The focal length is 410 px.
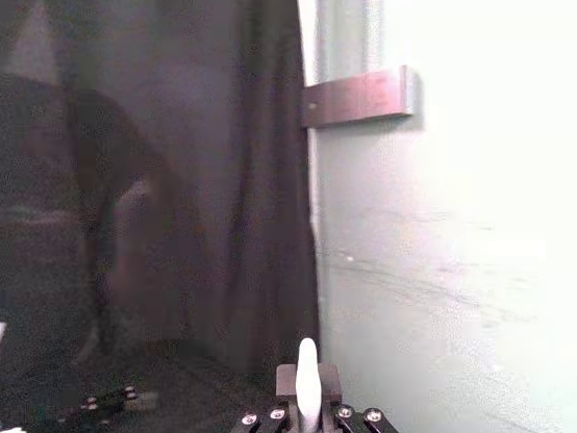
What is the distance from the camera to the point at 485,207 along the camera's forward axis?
66.7 cm

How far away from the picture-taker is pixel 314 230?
94.6 cm

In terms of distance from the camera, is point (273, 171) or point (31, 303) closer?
point (31, 303)

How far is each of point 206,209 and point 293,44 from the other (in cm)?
39.9

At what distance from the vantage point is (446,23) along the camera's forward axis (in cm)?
68.0

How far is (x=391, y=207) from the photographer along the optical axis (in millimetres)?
800

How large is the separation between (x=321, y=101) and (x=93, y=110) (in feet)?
1.465

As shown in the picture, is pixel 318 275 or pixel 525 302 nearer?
pixel 525 302

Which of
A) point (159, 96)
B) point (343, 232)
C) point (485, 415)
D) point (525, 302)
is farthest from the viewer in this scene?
point (343, 232)

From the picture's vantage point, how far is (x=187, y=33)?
0.819 metres

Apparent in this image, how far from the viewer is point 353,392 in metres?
0.943

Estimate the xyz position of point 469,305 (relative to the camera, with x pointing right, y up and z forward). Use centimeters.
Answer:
(31.2, -15.4, 71.0)

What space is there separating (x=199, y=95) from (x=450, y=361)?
2.334 ft

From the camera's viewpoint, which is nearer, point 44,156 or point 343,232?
point 44,156

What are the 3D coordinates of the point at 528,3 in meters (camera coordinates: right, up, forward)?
(0.342, 0.304, 0.593)

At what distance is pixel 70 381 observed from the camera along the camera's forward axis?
72.6 cm

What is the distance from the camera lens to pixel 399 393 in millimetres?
848

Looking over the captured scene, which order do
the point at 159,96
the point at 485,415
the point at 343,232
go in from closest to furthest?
1. the point at 485,415
2. the point at 159,96
3. the point at 343,232

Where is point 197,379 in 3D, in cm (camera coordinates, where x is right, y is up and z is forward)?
(-16.2, -29.0, 71.9)

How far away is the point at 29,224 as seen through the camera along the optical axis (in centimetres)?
72.7

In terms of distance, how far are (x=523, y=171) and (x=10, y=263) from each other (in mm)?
870

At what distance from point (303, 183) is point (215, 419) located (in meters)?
0.511

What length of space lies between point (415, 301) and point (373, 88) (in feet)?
1.340
